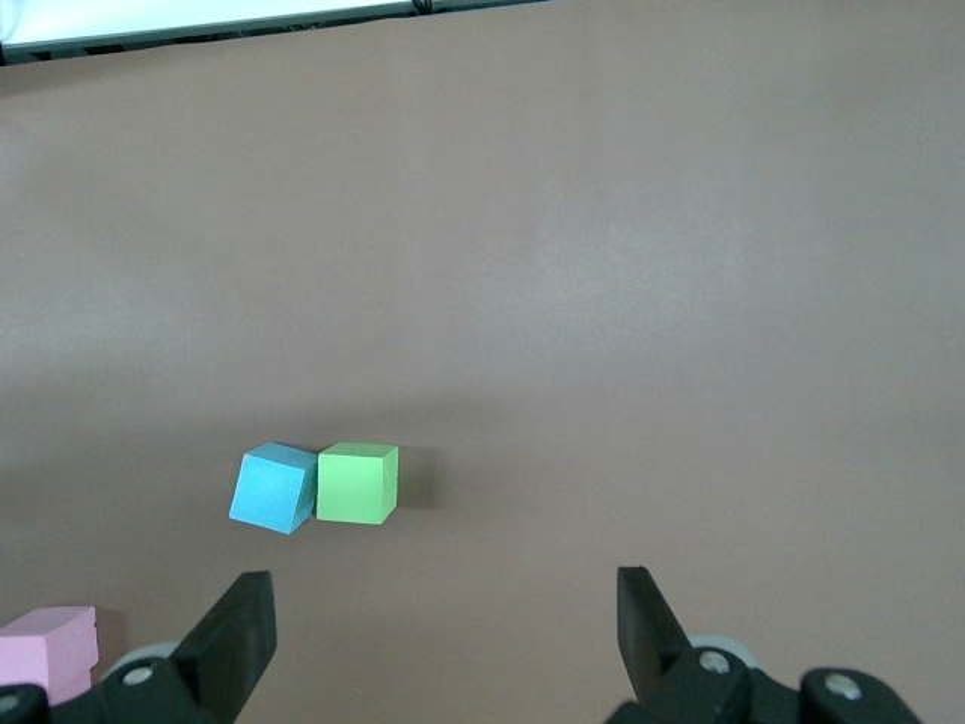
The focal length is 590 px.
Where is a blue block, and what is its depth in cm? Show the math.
Position in the image: (276, 489)
Endpoints: (265, 526), (288, 446)
Apparent span = √((288 - 265)² + (526 - 446)²) = 83 px
Real span ≈ 7.6 cm
Depth = focal length × real span / apparent span = 590 × 7.6 / 83 = 54.0 cm
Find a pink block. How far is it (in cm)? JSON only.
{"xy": [49, 647], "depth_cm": 53.9}
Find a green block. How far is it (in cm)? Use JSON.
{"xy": [356, 471], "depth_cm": 51.7}
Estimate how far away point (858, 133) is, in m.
0.54
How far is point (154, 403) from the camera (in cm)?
58.7
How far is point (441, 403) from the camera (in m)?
0.57
